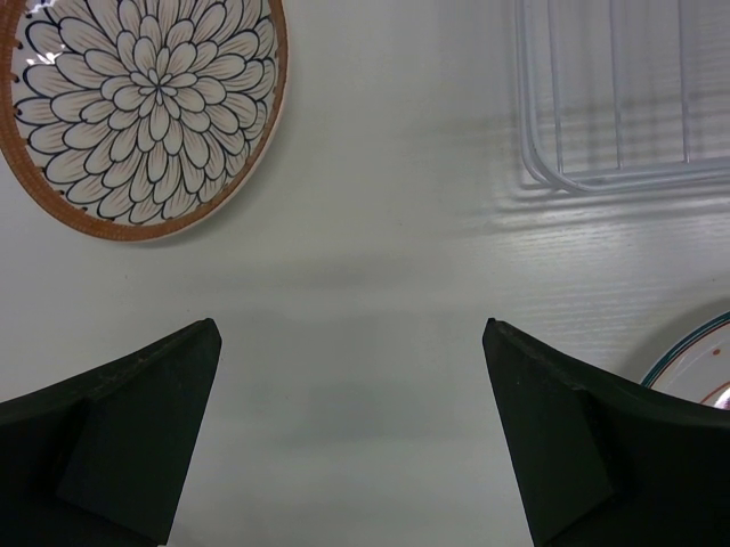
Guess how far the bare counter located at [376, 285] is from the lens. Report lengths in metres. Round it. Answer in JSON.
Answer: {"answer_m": 0.27}
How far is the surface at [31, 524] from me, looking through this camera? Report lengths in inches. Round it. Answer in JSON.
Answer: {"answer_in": 3}
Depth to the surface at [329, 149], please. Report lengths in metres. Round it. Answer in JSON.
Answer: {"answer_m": 0.28}
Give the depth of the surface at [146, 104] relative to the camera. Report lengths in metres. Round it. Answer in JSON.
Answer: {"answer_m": 0.29}
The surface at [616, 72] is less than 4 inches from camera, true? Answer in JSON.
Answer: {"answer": false}
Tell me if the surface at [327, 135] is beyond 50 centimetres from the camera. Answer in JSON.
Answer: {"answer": false}
